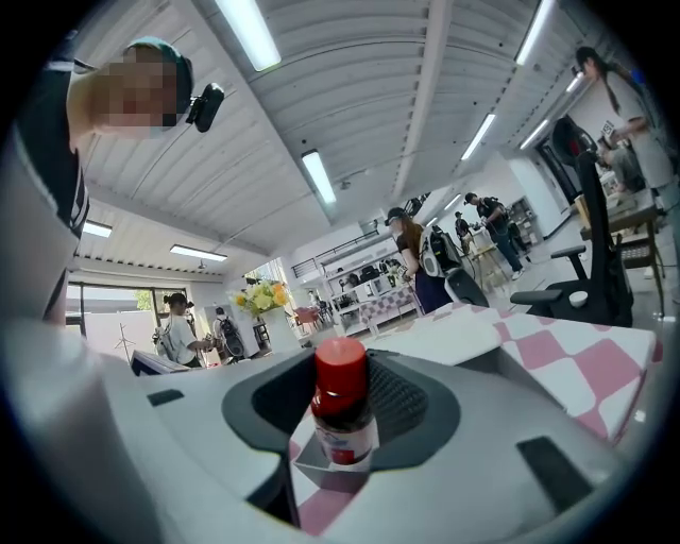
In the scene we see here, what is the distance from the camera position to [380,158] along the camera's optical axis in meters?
2.605

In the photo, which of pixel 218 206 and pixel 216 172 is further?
pixel 218 206

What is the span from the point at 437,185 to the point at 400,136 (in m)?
2.398

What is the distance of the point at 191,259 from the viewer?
3115mm

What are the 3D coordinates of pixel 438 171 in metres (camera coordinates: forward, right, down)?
(3.458, 2.600, -2.561)

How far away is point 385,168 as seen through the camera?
292.1cm

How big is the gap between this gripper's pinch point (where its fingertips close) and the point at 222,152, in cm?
236.0

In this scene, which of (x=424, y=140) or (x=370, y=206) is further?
(x=370, y=206)

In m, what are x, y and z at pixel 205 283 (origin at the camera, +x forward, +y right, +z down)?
(4.019, -4.050, 0.439)

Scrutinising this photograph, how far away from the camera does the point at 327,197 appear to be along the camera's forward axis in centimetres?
256.8

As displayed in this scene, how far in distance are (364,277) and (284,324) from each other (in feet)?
11.245

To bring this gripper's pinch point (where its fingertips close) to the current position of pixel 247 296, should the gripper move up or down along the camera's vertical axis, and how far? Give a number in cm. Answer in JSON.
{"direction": "down", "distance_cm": 3.8}

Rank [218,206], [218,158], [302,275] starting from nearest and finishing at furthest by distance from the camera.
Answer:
[218,158]
[218,206]
[302,275]

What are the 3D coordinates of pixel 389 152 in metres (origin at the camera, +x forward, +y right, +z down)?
(2.485, 0.909, -2.123)

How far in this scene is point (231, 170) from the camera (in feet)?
5.547

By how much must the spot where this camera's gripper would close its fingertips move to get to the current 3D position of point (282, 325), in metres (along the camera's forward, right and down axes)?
(0.364, -0.173, 0.126)

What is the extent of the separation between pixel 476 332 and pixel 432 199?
17.875ft

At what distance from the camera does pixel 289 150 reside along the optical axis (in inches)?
71.34

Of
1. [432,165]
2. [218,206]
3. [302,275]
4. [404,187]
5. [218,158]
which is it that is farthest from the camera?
[302,275]

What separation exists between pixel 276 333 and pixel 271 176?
2.453 meters

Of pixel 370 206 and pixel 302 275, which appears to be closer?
pixel 370 206

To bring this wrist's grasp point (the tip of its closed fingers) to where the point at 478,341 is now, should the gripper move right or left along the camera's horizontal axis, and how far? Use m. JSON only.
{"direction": "right", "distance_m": 0.186}

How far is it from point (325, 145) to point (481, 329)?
8.474ft

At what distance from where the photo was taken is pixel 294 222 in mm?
3674

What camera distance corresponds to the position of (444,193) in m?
4.024

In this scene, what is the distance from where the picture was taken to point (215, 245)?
295.4cm

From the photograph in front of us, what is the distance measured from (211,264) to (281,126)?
390.2 centimetres
